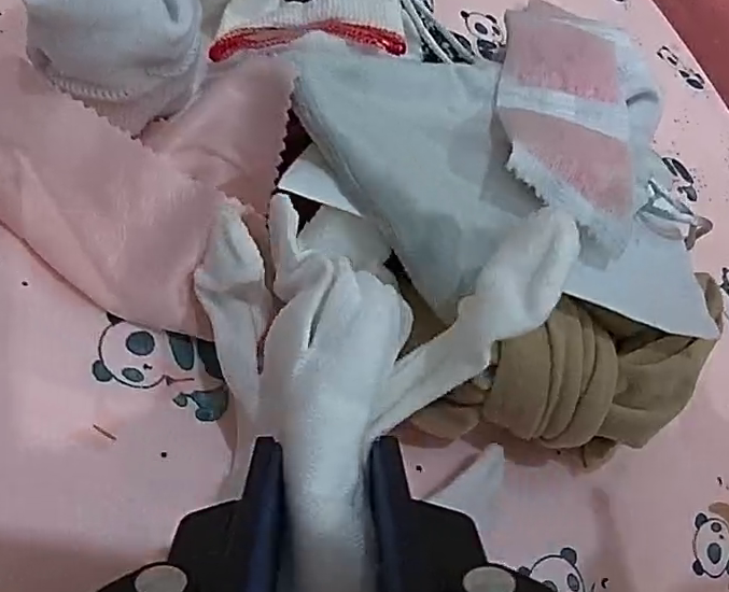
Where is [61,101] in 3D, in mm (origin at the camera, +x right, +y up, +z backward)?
(-76, 49, -149)

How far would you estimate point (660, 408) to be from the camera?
0.517ft

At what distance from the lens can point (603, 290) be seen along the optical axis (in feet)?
0.485

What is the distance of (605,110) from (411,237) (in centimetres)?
8.4

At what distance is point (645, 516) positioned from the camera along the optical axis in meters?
0.177

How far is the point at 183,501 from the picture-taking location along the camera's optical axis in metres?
0.138

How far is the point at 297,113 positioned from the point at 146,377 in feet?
0.232

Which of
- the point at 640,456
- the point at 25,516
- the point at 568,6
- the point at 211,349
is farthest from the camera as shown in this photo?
the point at 568,6

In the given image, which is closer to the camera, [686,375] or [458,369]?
[458,369]

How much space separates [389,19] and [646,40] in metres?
0.226

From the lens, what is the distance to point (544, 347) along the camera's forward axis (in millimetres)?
148

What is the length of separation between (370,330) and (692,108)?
0.280 meters

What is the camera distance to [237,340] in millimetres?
144

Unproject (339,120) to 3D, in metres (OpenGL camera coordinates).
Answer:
(-0.005, 0.039, -0.143)

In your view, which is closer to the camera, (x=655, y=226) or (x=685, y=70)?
(x=655, y=226)

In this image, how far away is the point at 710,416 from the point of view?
0.206 m

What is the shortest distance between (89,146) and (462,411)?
0.111 m

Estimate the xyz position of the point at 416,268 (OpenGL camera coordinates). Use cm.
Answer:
(1.1, 0.6, -14.0)

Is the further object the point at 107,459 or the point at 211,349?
the point at 211,349

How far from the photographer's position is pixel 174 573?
0.078 metres

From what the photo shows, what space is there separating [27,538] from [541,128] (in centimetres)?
15.4

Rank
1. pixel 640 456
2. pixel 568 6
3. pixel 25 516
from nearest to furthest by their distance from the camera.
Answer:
pixel 25 516 → pixel 640 456 → pixel 568 6

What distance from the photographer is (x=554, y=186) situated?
14.2 centimetres
